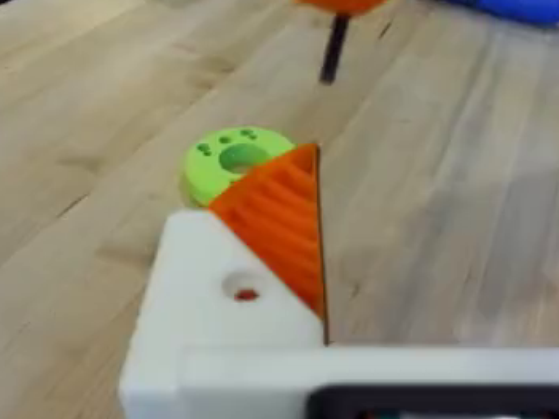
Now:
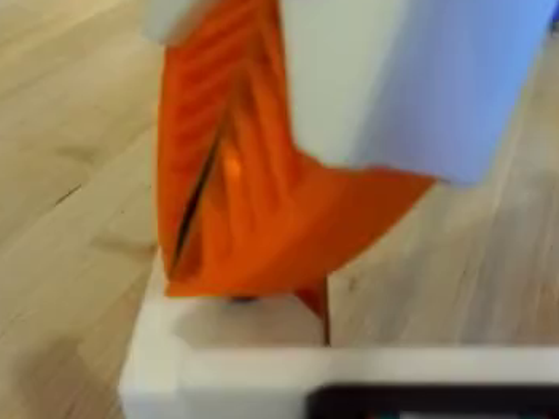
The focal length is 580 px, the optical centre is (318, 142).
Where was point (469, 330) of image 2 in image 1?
[474, 334]
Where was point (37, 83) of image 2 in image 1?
[42, 94]
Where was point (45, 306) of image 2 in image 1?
[52, 316]
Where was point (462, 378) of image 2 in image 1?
on the gripper
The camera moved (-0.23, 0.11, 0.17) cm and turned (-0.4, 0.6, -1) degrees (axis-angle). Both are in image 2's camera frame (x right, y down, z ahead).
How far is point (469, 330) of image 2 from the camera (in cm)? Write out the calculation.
Match in image 1: (474, 334)
Lens distortion: small
With the camera's turn undone = (474, 334) rotated by (0.4, -0.6, 1) degrees = (464, 332)
Disparity in x = 464 - 469 = -5 px, too small to triangulate
Depth by eye ≈ 34.9 cm
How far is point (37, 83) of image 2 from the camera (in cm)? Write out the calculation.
Match in image 1: (42, 94)
Lens distortion: small
With the camera's turn undone = (42, 94) rotated by (0.4, -0.6, 1) degrees = (35, 85)
Disparity in x = 35 - 37 = -2 px, too small to triangulate
Depth by eye ≈ 53.0 cm
